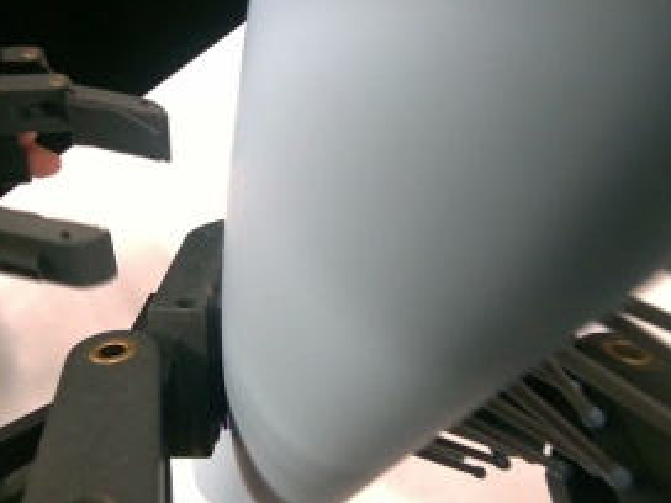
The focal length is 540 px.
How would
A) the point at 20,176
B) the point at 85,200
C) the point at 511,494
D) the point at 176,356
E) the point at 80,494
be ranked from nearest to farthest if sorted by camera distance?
the point at 80,494 < the point at 176,356 < the point at 511,494 < the point at 20,176 < the point at 85,200

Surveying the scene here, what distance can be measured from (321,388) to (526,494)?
0.471 ft

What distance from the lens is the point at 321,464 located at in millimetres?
75

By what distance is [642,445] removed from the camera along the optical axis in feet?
0.207

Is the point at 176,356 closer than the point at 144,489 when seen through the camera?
No

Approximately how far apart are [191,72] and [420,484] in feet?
1.335

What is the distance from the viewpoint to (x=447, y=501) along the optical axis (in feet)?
0.591

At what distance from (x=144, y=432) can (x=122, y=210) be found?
337 mm

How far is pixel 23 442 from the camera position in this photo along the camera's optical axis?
65 mm

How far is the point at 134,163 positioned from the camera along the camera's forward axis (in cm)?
40.2

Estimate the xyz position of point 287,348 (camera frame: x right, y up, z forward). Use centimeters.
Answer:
(-0.6, -1.1, 6.1)

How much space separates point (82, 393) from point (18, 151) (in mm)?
184

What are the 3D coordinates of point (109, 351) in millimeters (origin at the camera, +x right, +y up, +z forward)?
(-32, -14, 73)

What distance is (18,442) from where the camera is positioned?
65 mm

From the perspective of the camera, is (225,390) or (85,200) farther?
(85,200)

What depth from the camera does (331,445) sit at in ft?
0.226

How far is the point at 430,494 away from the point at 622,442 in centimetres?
13.2

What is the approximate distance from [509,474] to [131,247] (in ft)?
0.834

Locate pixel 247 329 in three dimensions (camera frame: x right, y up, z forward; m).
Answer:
(-0.011, -0.010, 0.066)

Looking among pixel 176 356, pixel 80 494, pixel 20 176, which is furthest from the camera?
pixel 20 176

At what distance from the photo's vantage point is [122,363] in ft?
0.228

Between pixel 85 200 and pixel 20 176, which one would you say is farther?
pixel 85 200

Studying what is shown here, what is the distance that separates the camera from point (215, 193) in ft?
1.121
